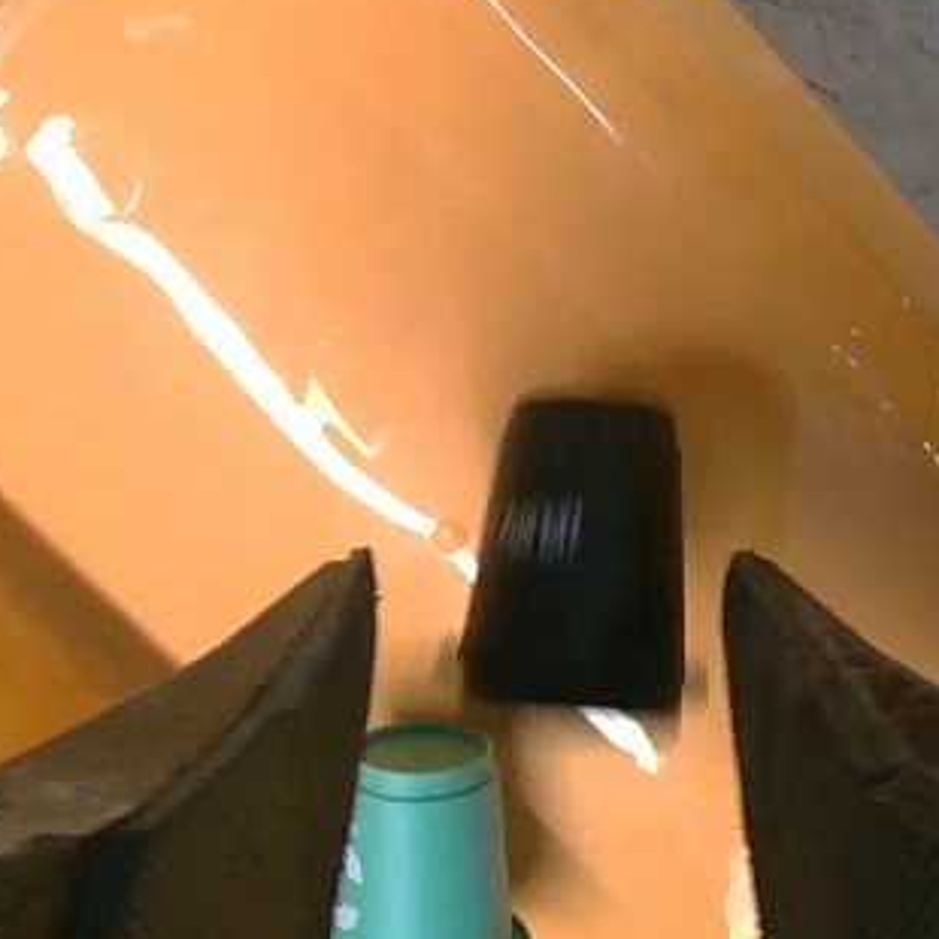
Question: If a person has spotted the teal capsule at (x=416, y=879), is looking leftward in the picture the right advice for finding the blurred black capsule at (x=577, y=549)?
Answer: No.

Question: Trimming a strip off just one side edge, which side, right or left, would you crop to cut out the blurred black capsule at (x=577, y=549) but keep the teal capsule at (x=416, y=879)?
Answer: Right.

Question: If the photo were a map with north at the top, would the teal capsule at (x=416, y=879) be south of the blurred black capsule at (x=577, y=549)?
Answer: Yes.

